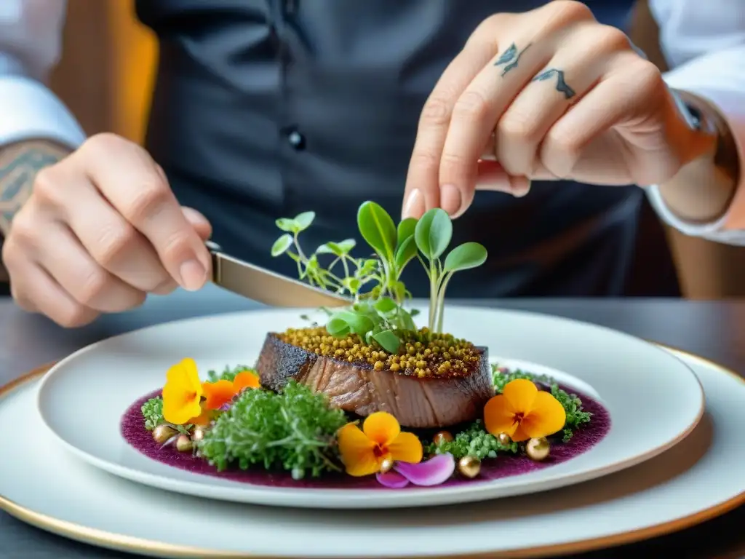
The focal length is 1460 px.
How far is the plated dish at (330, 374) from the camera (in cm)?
50.3
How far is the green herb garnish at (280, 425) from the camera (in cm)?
45.7
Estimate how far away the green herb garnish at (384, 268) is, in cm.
52.8
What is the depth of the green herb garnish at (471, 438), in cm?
48.3
